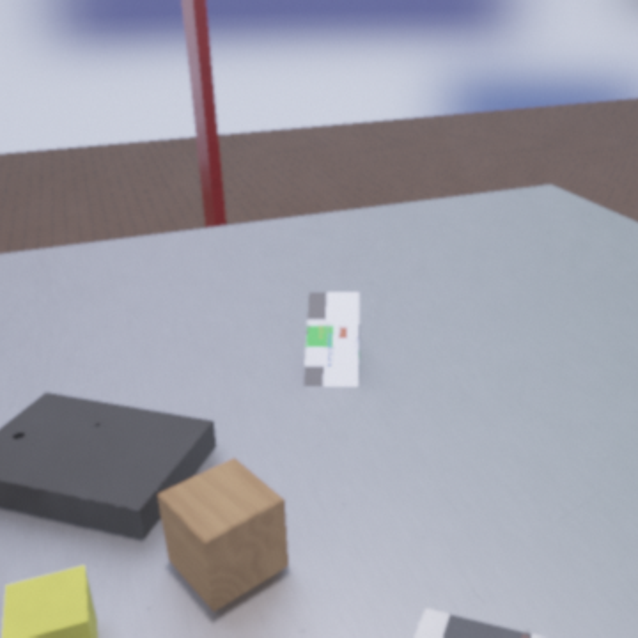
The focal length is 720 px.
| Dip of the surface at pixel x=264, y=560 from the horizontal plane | 90 deg |
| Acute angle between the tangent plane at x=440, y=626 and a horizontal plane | 18 deg |
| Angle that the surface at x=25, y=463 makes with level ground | 0 deg |
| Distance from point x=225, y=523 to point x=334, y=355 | 26.8 cm |
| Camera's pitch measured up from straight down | 64 deg |
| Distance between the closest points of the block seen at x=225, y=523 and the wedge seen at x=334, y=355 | 17.4 cm |
